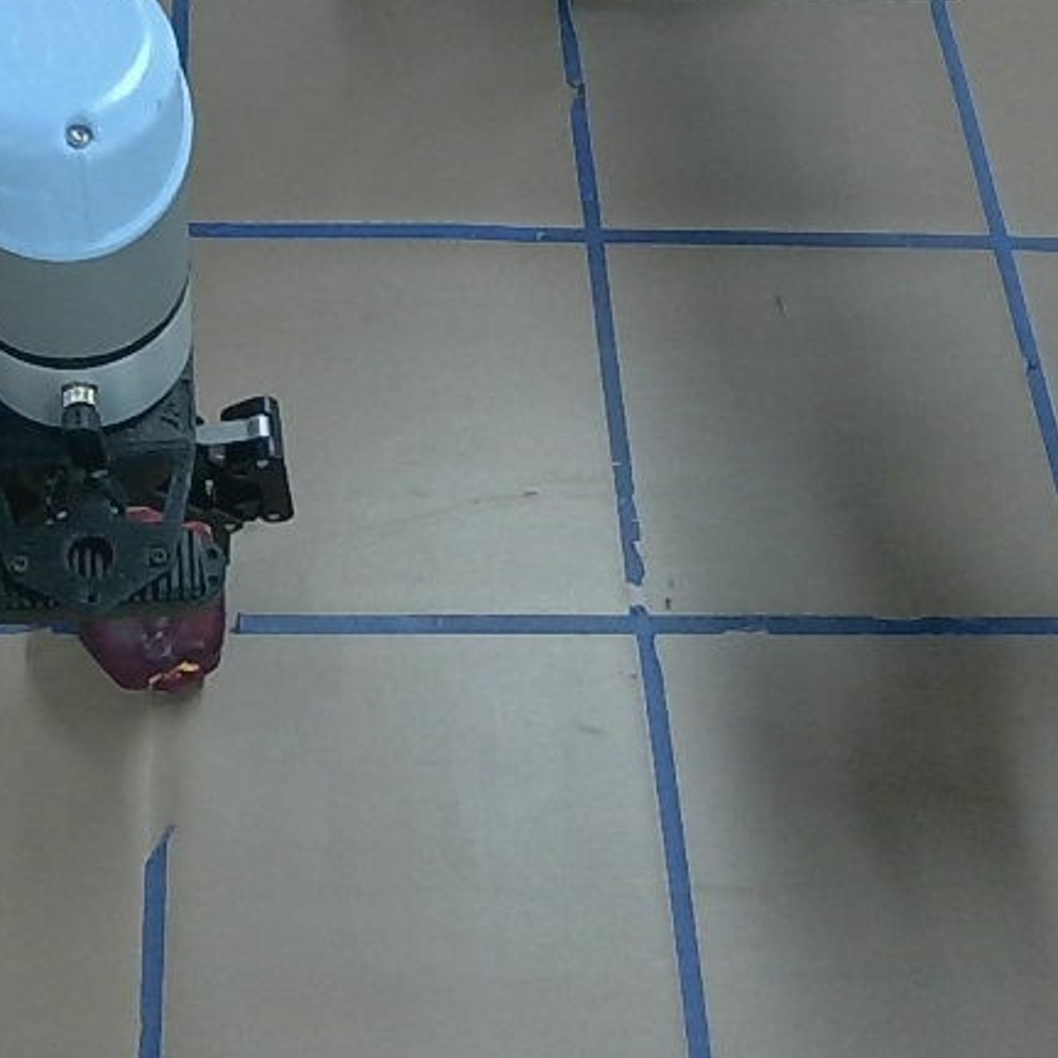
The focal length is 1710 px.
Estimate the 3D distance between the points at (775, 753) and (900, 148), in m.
0.398
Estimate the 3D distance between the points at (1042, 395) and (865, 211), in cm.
14.4
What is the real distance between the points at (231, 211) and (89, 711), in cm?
30.4
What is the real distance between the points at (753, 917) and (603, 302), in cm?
33.9
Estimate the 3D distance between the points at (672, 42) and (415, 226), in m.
0.215
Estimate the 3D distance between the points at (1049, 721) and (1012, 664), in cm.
3.2
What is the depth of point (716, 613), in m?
0.866
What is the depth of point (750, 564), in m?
0.884
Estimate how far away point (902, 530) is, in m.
0.901
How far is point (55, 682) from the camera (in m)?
0.835
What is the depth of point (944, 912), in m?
0.801
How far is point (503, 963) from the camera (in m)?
0.777
